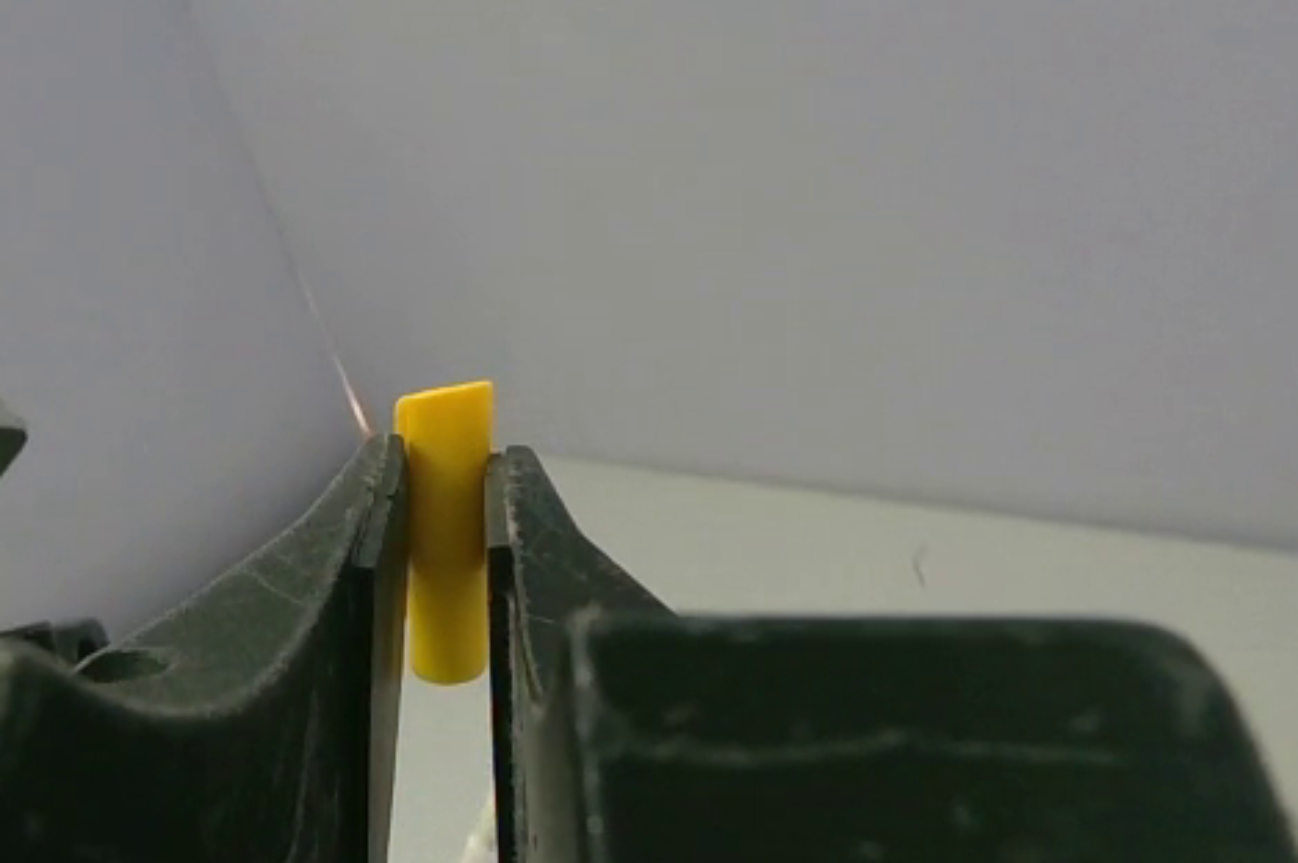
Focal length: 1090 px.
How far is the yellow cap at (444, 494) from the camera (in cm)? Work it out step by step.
Actual span ~ 4.0 cm
Endpoints: (444, 388), (444, 681)
Span in pixels = 681 - 388 = 293 px
Depth = focal length * actual span / span in pixels = 1090 * 4.0 / 293 = 14.9 cm
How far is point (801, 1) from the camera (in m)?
0.565
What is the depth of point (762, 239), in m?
0.650
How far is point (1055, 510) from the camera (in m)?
0.616
